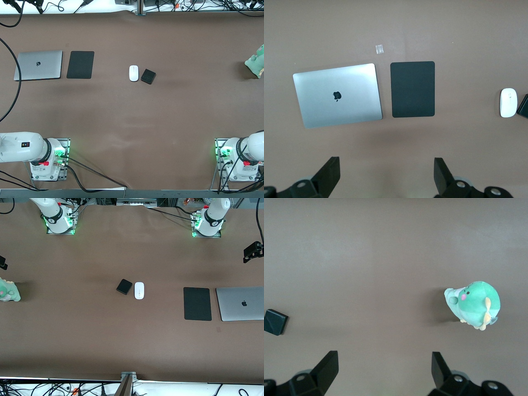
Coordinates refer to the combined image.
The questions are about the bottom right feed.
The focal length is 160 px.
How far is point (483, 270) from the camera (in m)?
0.565
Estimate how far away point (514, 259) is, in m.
0.557
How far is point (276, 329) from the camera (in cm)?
59.5
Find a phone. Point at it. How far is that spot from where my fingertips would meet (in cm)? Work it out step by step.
Where the fingertips would meet: at (386, 355), depth ≈ 16.4 cm
Phone: at (276, 321), depth ≈ 59.0 cm
Ahead = object depth − fingertip depth = 59.0 − 16.4 = 42.6 cm
Right of the fingertips ≈ -44.0 cm
Down from the fingertips ≈ 2.9 cm
Straight-line distance = √(ahead² + right² + down²) = √(42.6² + (-44.0)² + 2.9²) = 61.3 cm
